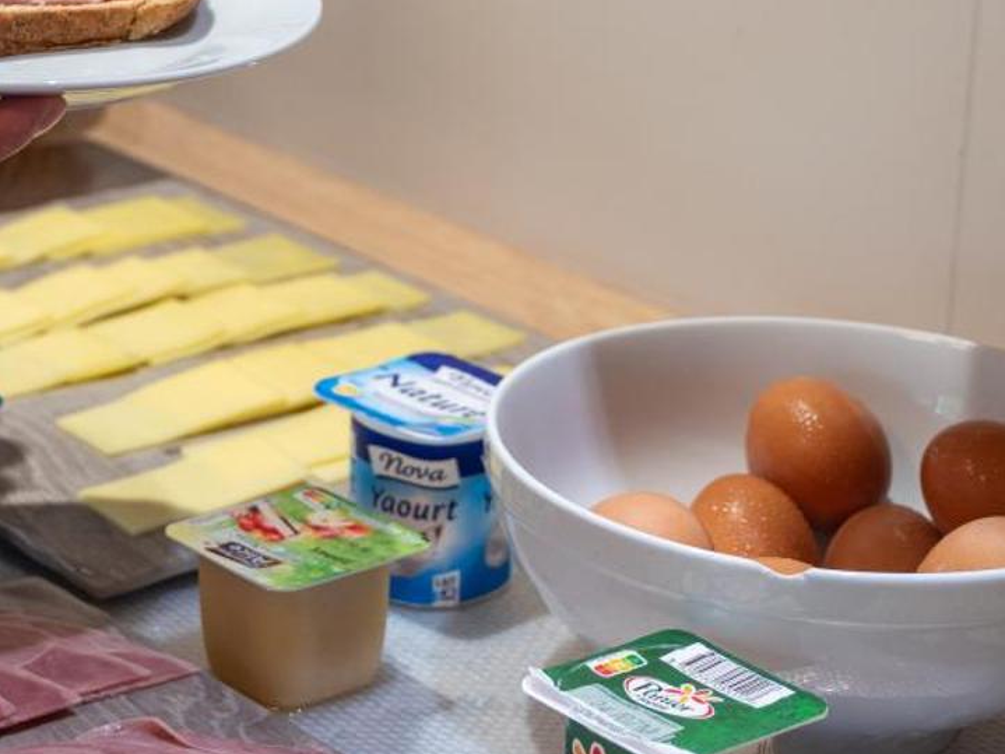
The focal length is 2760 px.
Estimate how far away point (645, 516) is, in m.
0.997
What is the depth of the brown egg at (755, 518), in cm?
101.8
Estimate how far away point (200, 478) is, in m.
1.212
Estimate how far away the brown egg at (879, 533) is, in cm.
100.8
